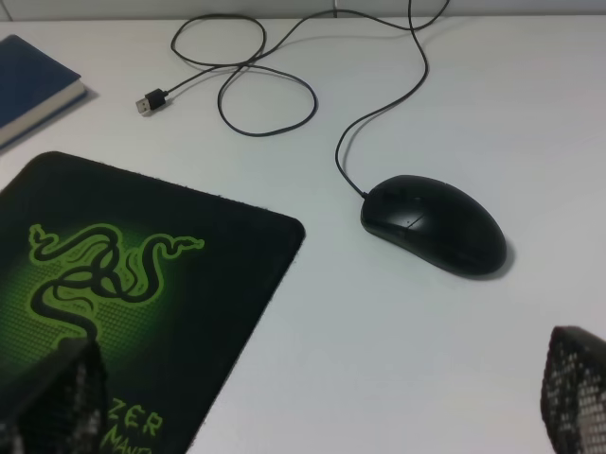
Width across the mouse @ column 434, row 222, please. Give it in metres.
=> ~0.060 m
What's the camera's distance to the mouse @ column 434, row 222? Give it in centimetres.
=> ~41.4 cm
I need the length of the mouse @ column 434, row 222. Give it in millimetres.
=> ~112 mm
